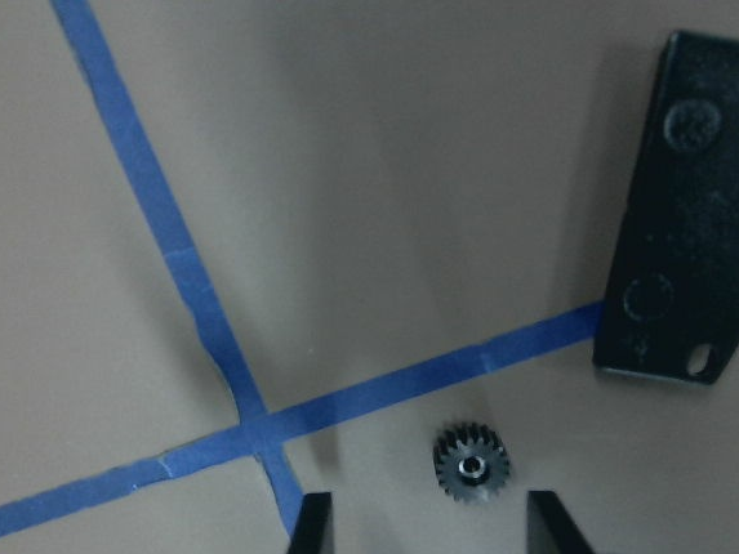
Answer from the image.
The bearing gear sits 7 inches from the camera.
